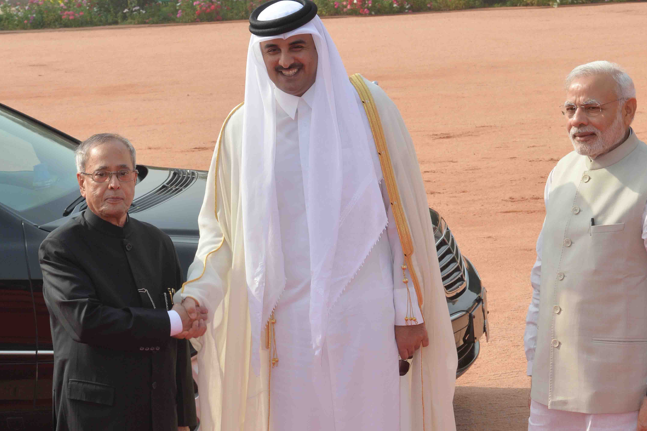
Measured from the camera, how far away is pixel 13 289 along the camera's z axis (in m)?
6.62

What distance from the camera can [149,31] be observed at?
1910 inches

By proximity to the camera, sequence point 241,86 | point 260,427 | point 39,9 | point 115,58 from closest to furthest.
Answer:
1. point 260,427
2. point 241,86
3. point 115,58
4. point 39,9

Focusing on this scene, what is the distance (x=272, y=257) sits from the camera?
5.56 m

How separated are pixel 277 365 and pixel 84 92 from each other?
85.7ft

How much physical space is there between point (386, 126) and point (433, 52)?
101ft

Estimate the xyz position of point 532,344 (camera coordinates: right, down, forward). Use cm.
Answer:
(73, 45, 572)

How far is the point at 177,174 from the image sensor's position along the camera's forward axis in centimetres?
922

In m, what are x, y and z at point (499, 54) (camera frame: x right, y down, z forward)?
(3.74, -3.41, 34.80)

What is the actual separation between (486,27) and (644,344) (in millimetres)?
37400

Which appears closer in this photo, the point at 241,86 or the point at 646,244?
the point at 646,244

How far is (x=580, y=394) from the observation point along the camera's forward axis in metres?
5.23

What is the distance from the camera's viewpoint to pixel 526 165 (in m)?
19.3

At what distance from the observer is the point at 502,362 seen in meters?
9.48

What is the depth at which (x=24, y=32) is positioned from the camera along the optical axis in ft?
164

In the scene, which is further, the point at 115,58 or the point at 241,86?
the point at 115,58

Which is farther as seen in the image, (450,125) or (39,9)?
(39,9)

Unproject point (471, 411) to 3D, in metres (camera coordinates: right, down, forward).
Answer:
(0.77, 1.01, 8.46)

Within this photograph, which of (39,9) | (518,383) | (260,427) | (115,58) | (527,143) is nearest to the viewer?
(260,427)

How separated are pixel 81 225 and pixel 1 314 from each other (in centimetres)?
174

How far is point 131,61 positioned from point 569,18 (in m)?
11.8

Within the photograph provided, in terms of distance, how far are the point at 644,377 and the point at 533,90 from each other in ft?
75.3

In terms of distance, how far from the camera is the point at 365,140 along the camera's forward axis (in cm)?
561
